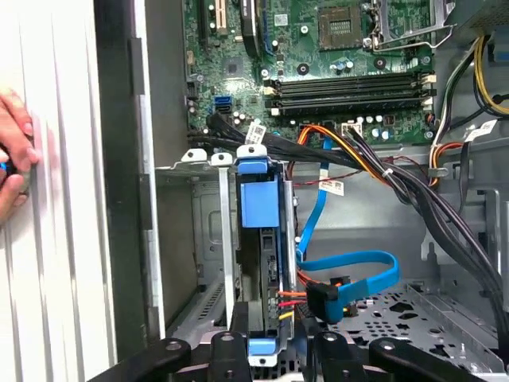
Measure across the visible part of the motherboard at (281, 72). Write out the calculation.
Physical size ≈ 24.1 cm
Opposite edges: (187, 72), (433, 72)
Apparent size = 433 − 187 = 246 px
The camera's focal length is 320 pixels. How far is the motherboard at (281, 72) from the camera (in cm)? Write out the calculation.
Depth = focal length × physical size / apparent size = 320 × 24.1 / 246 = 31.3 cm
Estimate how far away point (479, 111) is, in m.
0.307
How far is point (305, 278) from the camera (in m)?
0.240
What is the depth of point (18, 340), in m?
0.376
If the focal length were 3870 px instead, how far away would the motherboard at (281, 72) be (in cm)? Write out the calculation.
Depth = focal length × physical size / apparent size = 3870 × 24.1 / 246 = 379.1 cm
